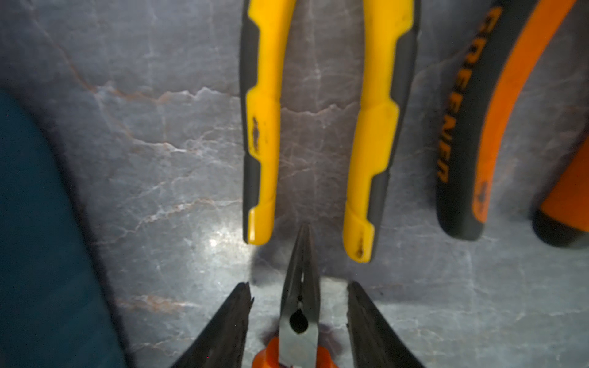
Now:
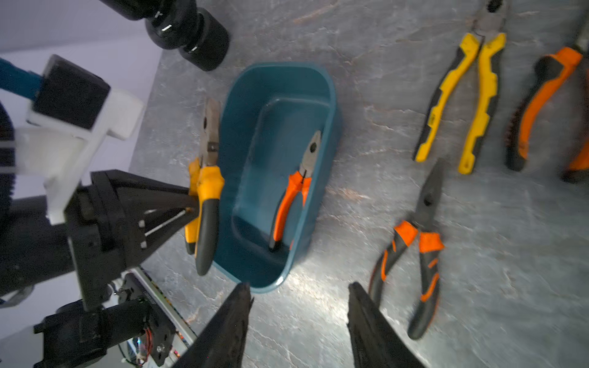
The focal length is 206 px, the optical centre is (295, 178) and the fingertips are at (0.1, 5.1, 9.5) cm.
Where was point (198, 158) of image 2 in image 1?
out of view
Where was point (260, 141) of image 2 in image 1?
out of view
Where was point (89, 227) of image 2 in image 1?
out of view
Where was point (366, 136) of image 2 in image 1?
[133, 176]
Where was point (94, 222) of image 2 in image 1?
out of view
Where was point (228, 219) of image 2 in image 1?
out of view
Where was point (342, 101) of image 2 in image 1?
[22, 75]
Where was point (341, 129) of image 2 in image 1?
[67, 165]
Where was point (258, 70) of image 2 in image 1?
out of view
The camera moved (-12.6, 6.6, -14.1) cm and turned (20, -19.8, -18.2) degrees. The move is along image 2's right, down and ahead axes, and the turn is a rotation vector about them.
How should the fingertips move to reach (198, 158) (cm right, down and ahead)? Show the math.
In image 1: out of view, so can't triangulate
Depth ≈ 20.2 cm
Right of the camera = (x − centre x) × depth / focal length = (198 − 295) × 20.2 / 206 = -9.5 cm
Down from the camera = (y − centre y) × depth / focal length = (158 − 178) × 20.2 / 206 = -2.0 cm
Offset = (right, down, depth) − fingertips = (-9.5, -2.0, 20.2) − (0.1, 5.1, 9.5) = (-9.6, -7.1, 10.7) cm
Would closing now pinch that exact spot? no
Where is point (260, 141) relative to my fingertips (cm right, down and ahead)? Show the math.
In image 1: out of view, so can't triangulate
Depth ≈ 32.2 cm
Right of the camera ≈ -5.5 cm
Down from the camera ≈ -5.5 cm
Offset = (right, down, depth) − fingertips = (-5.5, -5.5, 32.2) − (0.1, 5.1, 9.5) = (-5.6, -10.6, 22.7) cm
Would closing now pinch that exact spot? no
